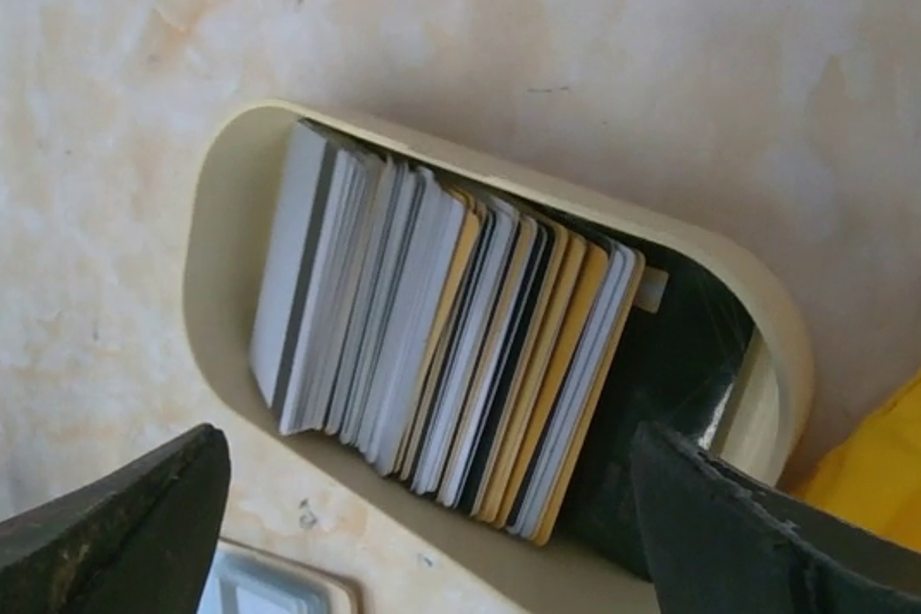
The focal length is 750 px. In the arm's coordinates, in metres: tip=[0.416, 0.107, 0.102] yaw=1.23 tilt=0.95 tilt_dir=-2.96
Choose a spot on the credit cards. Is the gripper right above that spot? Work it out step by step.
Credit cards: pixel (443, 346)
Where the gripper would land: (550, 398)
Offset right in the picture ≈ -0.029 m
Offset up in the picture ≈ 0.013 m
Picture right, in the arm's axes = (cos(yaw), sin(yaw)) = (cos(1.23), sin(1.23)) = (0.334, 0.942)
Picture up, in the arm's axes = (-sin(yaw), cos(yaw)) = (-0.942, 0.334)
Move = offset right * picture right + offset up * picture up = -0.029 * (0.334, 0.942) + 0.013 * (-0.942, 0.334) = (-0.022, -0.023) m
New position = tip + move = (0.416, 0.107) + (-0.022, -0.023) = (0.394, 0.084) m
Distance to move = sqrt((-0.022)^2 + (-0.023)^2) = 0.032 m
Lined up (within 0.02 m)? 0.032 >= 0.02, so no
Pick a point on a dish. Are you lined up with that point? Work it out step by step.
Dish: pixel (210, 234)
Where the gripper would land: (550, 398)
Offset right in the picture ≈ -0.118 m
Offset up in the picture ≈ 0.045 m
Picture right, in the arm's axes = (cos(yaw), sin(yaw)) = (cos(1.23), sin(1.23)) = (0.334, 0.942)
Picture up, in the arm's axes = (-sin(yaw), cos(yaw)) = (-0.942, 0.334)
Move = offset right * picture right + offset up * picture up = -0.118 * (0.334, 0.942) + 0.045 * (-0.942, 0.334) = (-0.082, -0.096) m
New position = tip + move = (0.416, 0.107) + (-0.082, -0.096) = (0.334, 0.011) m
Distance to move = sqrt((-0.082)^2 + (-0.096)^2) = 0.126 m
Lined up (within 0.02 m)? 0.126 >= 0.02, so no
